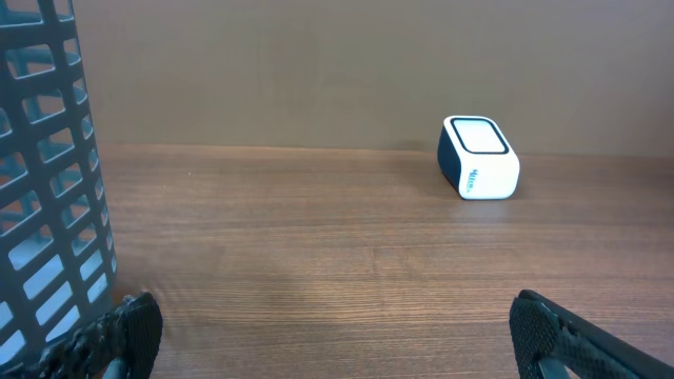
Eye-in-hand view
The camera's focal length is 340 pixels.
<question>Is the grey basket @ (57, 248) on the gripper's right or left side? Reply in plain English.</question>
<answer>Left.</answer>
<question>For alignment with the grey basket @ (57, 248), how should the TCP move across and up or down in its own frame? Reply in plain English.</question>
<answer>Shift 6.6 in to the left and 1.9 in down.</answer>
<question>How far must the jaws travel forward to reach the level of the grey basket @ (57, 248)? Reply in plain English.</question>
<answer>Close to 3.8 in.</answer>
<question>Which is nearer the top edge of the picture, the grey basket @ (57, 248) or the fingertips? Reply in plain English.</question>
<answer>The grey basket @ (57, 248) is closer to the top edge than the fingertips.</answer>
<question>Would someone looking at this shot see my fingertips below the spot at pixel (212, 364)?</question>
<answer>No.</answer>
